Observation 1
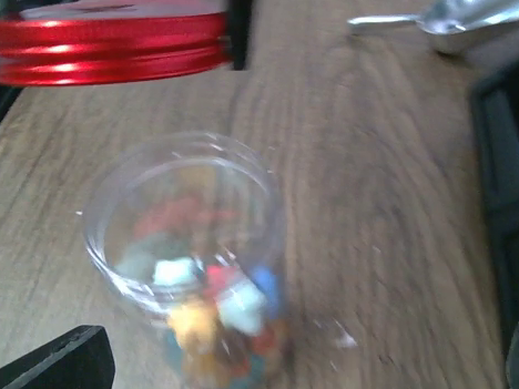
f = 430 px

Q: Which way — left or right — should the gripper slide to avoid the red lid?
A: right
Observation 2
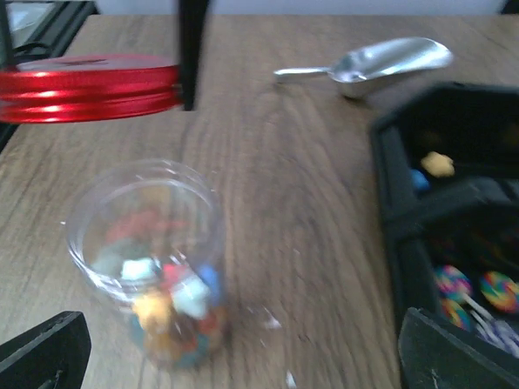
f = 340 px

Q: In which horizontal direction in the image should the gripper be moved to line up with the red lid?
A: left
